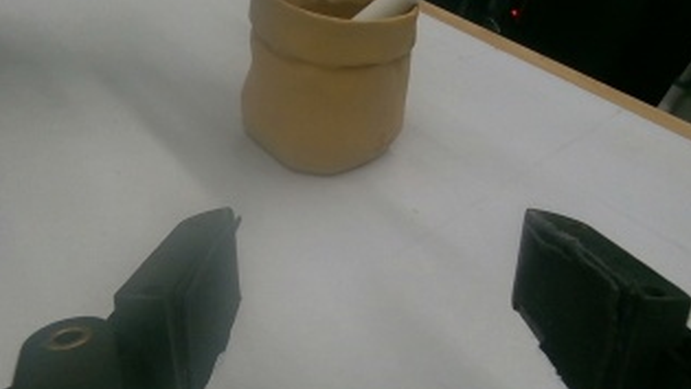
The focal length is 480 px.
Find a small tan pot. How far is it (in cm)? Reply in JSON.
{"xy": [325, 86], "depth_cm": 20.6}
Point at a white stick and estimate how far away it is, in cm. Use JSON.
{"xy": [387, 5], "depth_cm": 21.2}
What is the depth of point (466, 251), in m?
0.216
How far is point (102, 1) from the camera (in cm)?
35.3
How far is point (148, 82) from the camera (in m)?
0.278
